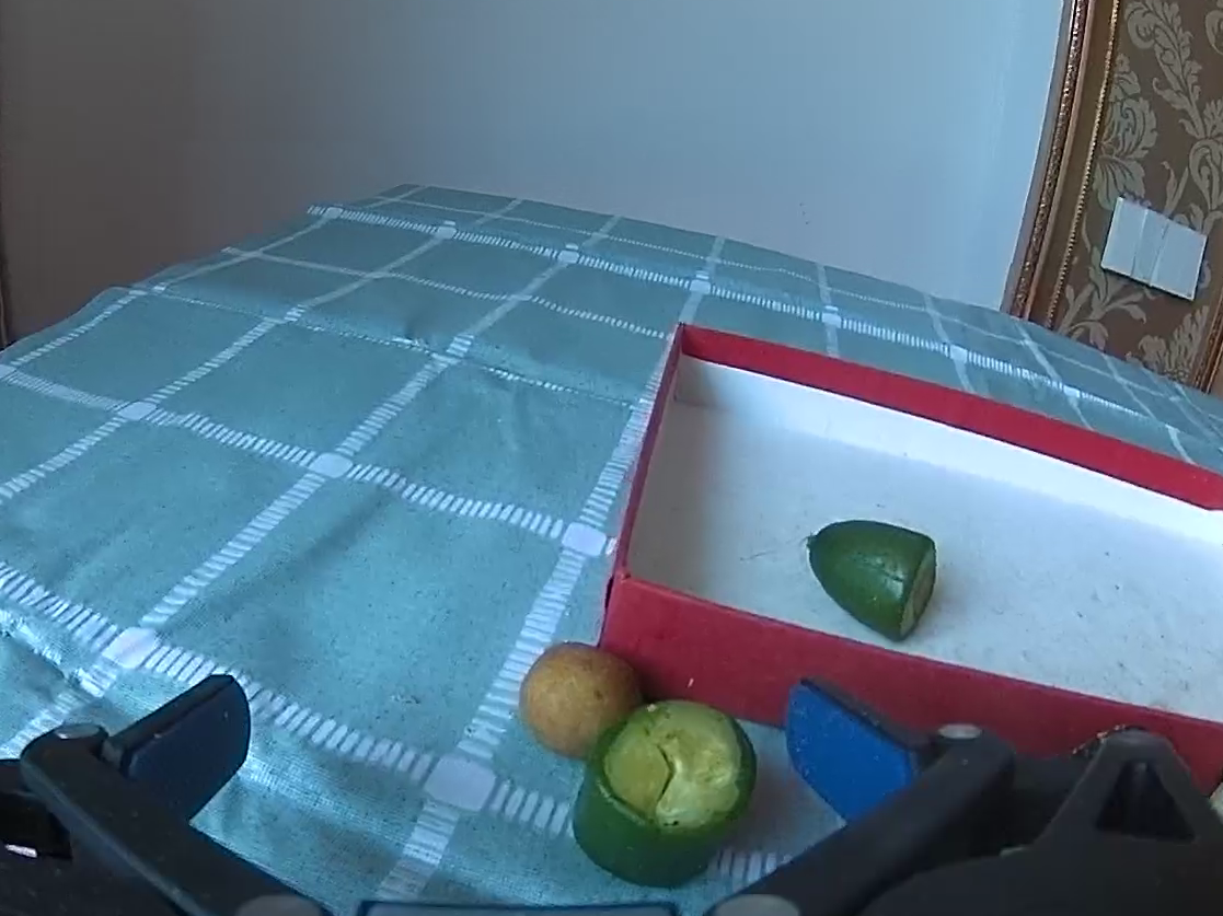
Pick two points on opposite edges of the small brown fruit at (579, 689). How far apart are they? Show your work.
Real size ≈ 2.5 cm
Endpoints: (533, 733), (616, 656)
Size in pixels = √((616 - 533)² + (733 - 656)²) = 113 px
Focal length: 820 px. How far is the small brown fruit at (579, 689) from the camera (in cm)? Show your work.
Distance = focal length · real size / size in pixels = 820 · 2.5 / 113 = 18.1 cm
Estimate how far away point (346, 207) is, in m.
0.59
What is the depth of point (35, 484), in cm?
24.6
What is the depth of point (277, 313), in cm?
39.8
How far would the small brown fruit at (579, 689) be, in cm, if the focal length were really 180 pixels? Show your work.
Distance = focal length · real size / size in pixels = 180 · 2.5 / 113 = 4.0 cm
